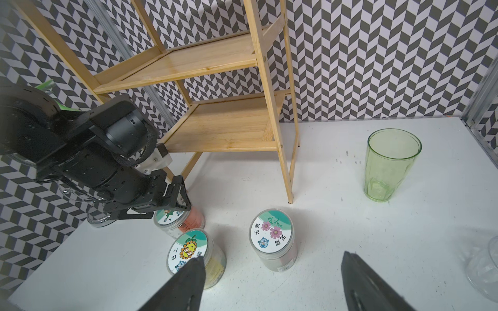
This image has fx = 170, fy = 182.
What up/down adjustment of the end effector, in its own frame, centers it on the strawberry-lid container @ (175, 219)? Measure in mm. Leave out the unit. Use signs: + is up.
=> -182
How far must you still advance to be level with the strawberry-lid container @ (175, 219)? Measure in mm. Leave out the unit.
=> 218
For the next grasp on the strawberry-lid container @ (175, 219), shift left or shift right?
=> left
